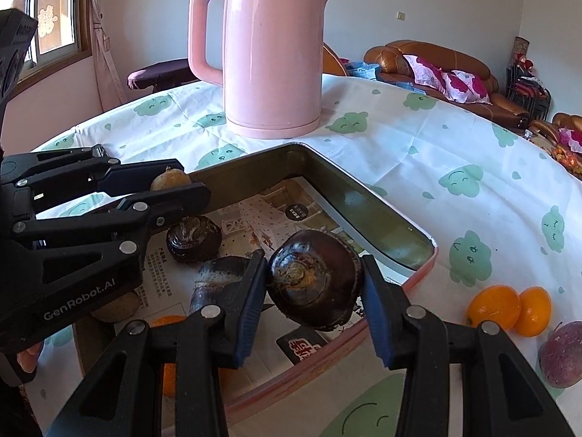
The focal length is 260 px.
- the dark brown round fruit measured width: 0.041 meters
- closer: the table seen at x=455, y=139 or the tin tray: the tin tray
